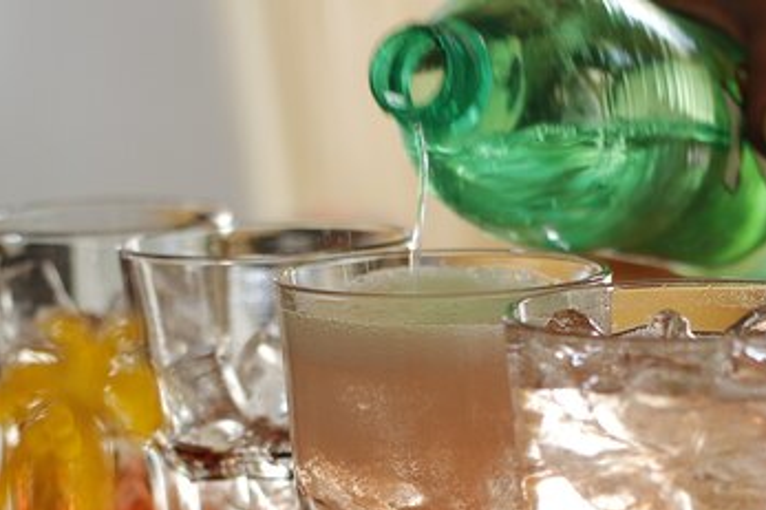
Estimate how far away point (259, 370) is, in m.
0.852
